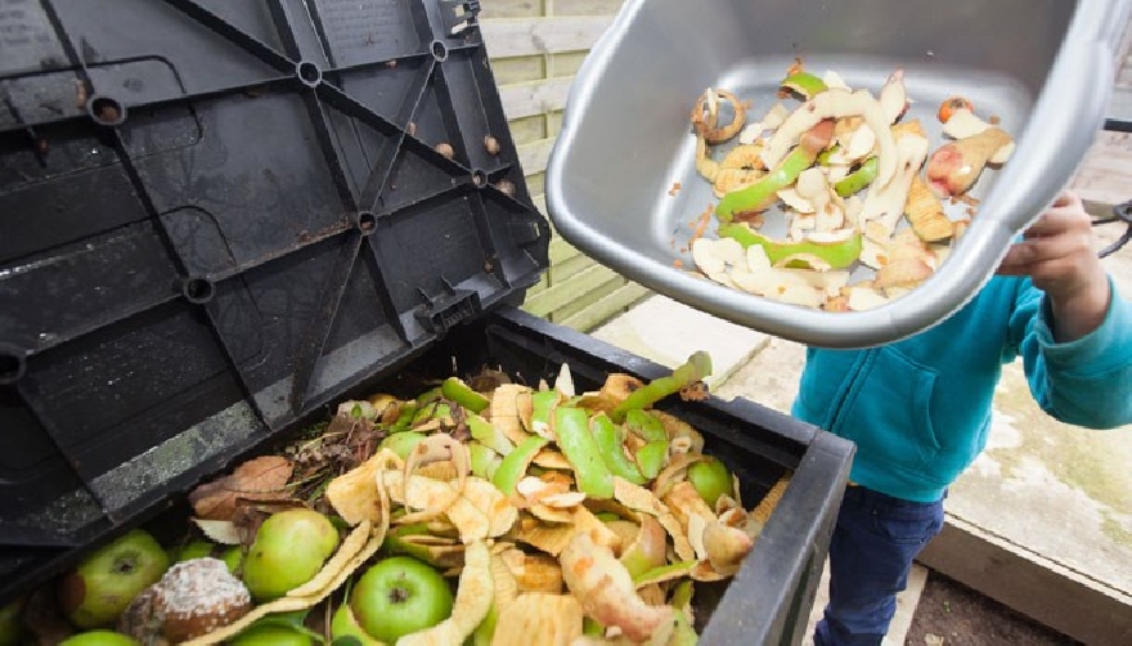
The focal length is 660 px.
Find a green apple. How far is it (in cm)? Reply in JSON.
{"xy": [111, 579], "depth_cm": 42.8}
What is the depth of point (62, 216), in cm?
40.6
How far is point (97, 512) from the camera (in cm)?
42.1
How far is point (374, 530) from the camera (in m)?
0.48
